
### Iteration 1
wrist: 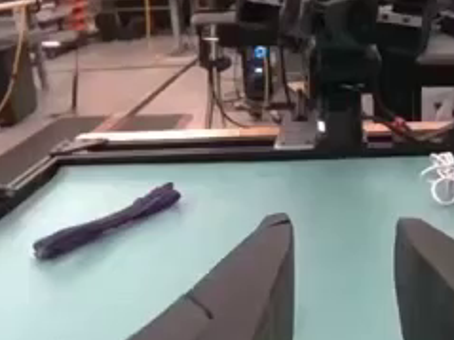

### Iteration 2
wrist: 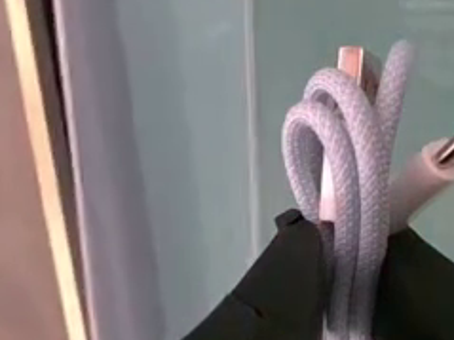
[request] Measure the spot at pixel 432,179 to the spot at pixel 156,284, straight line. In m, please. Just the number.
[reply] 0.142
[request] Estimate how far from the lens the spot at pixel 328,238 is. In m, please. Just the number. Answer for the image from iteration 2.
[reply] 0.095
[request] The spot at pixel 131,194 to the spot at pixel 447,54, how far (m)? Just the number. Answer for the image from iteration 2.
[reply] 0.116
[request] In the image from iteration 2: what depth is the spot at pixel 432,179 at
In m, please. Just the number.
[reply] 0.107
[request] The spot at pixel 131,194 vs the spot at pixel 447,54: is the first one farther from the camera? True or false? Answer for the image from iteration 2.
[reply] True
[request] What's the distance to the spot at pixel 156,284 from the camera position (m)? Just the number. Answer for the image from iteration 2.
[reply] 0.229
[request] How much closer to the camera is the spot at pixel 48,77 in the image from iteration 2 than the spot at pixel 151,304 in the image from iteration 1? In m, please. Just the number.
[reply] 0.342
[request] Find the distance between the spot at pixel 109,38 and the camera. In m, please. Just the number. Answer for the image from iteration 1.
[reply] 5.734
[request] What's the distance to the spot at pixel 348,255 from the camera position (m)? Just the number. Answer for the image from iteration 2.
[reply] 0.091
